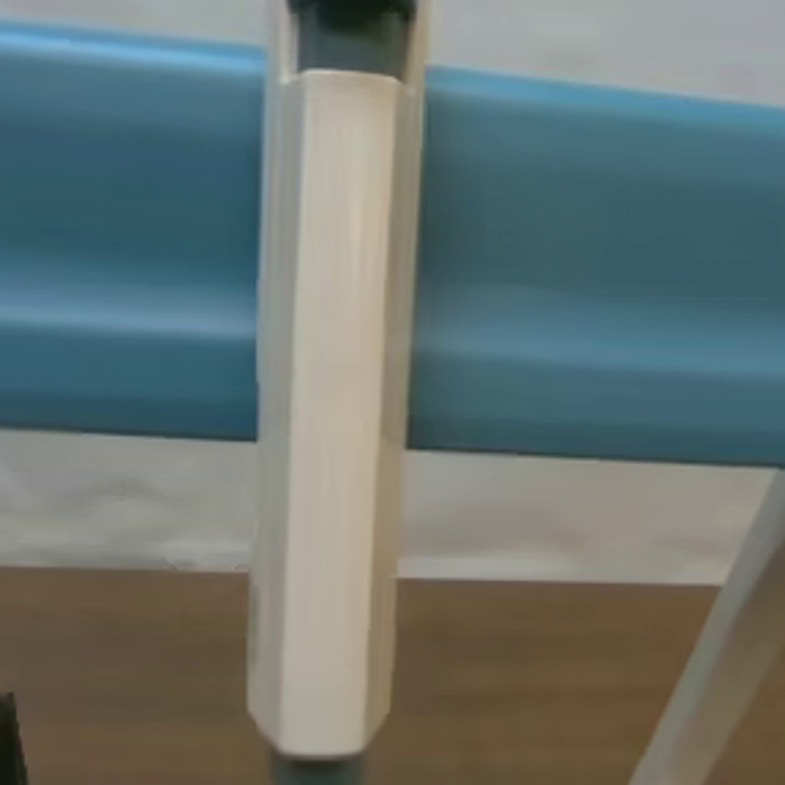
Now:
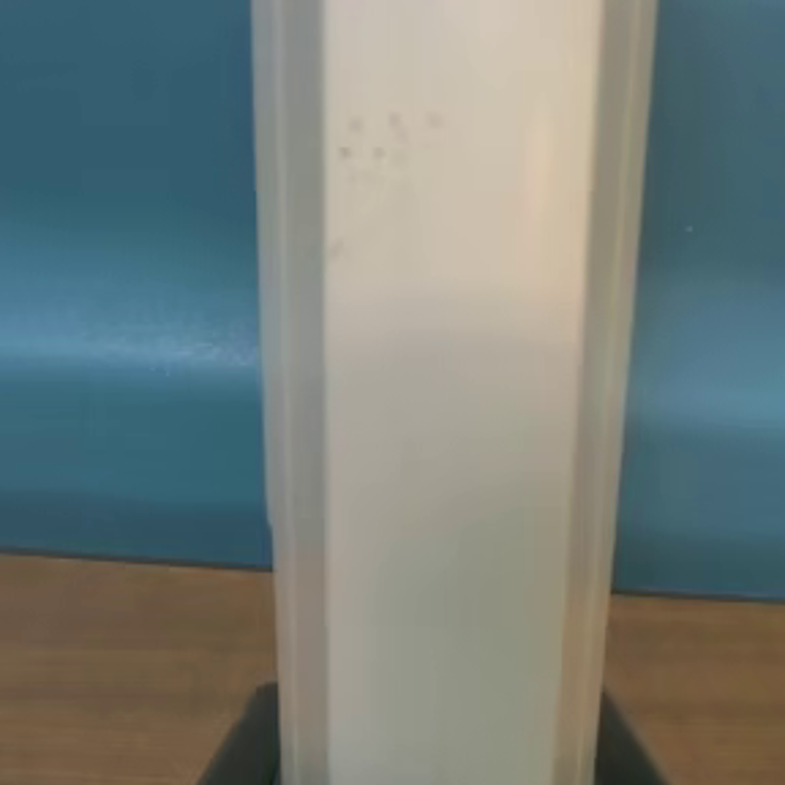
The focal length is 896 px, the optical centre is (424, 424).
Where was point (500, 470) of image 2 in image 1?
[372, 355]
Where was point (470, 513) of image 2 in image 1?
[359, 375]
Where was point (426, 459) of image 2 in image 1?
[340, 350]
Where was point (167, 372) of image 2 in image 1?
[210, 335]
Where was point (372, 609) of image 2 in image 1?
[317, 420]
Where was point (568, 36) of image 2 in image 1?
[392, 178]
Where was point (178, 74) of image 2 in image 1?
[219, 192]
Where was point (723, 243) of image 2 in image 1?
[481, 270]
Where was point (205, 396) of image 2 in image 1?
[229, 347]
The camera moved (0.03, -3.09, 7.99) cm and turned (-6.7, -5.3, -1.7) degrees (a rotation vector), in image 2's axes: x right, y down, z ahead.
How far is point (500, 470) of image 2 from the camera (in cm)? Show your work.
Same point in image 1: (372, 355)
Lens distortion: small
Corrected for the turn = (372, 355) rotated by (6.7, 5.3, 1.7) degrees = (459, 248)
Shift in y = 248 - 470 = -222 px
Pixels from centre = 248 - 424 = -176 px
Depth = (focal length · move down - pixels from centre · move ahead) / shift = (896 · (-3.09) - (-176) · 7.99) / (-222) = (-2768.64 - (-1406.24)) / (-222) = -1362.4 / (-222) = 6.1 cm
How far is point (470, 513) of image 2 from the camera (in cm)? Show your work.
Same point in image 1: (359, 375)
Lens distortion: small
Corrected for the turn = (359, 375) rotated by (6.7, 5.3, 1.7) degrees = (445, 268)
Shift in y = 268 - 513 = -245 px
Pixels from centre = 268 - 424 = -156 px
Depth = (focal length · move down - pixels from centre · move ahead) / shift = (896 · (-3.09) - (-156) · 7.99) / (-245) = (-2768.64 - (-1246.44)) / (-245) = -1522.2 / (-245) = 6.2 cm
